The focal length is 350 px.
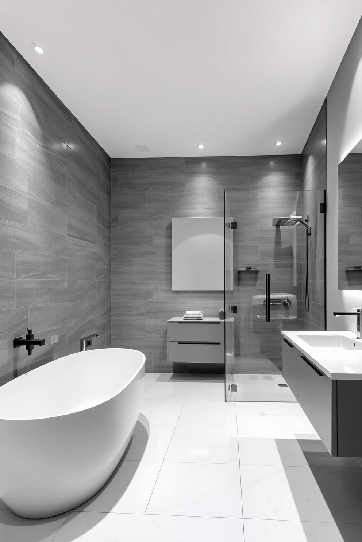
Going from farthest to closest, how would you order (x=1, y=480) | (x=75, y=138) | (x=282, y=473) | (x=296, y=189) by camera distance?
(x=296, y=189)
(x=75, y=138)
(x=282, y=473)
(x=1, y=480)

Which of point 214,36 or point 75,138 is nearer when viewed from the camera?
point 214,36

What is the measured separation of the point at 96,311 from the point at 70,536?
2.65m

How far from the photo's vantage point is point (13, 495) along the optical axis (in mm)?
1678

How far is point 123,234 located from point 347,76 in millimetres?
3093

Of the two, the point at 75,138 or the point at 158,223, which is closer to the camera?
the point at 75,138

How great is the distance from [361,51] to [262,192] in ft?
4.23

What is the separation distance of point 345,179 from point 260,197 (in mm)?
910

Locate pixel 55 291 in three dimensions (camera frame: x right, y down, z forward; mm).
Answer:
(-1110, 179, 3135)

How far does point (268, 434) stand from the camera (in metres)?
2.78

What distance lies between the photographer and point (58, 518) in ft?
5.86

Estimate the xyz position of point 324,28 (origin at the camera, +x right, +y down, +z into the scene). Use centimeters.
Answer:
(96, -161, 235)

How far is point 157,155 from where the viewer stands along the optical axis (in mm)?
4648

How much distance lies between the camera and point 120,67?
2775mm

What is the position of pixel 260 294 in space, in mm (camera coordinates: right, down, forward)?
(762, 225, 3385)

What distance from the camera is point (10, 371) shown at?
2.48 metres

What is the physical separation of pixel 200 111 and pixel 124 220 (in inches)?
72.2

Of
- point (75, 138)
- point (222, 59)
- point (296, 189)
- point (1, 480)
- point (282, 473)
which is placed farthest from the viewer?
point (296, 189)

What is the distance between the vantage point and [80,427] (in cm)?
168

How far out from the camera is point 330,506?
6.17ft

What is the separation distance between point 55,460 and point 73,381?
4.67 ft

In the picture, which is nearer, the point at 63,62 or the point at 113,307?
the point at 63,62

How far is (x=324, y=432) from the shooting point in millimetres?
1639
